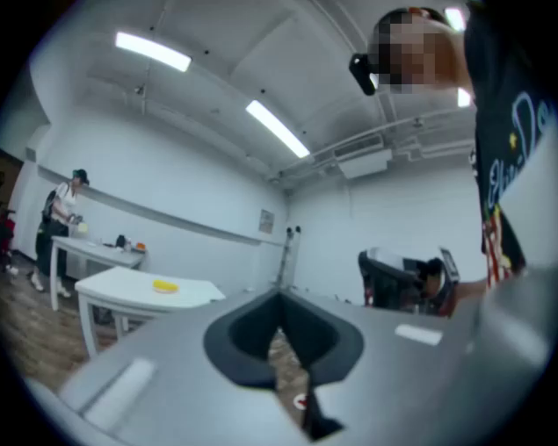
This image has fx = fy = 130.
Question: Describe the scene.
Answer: A wide-angle view shows a room with pale walls, long ceiling lights and white tables. One person stands close by on the right, and another stands by a table on the far left. Dark gripper jaws are in the foreground.

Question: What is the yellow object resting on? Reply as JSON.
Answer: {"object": "yellow object", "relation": "on", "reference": "white table"}

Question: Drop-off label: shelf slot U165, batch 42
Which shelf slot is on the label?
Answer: The label gives shelf slot U165.

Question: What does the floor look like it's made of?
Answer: The floor looks like it is made of wood or wood-effect planks.

Question: which one is more distant point 384,227 or the corn cob at 163,285
Answer: Point 384,227

Question: What distance separates point 246,258 from the corn cob at 163,285, in feet?
Answer: 7.6 feet

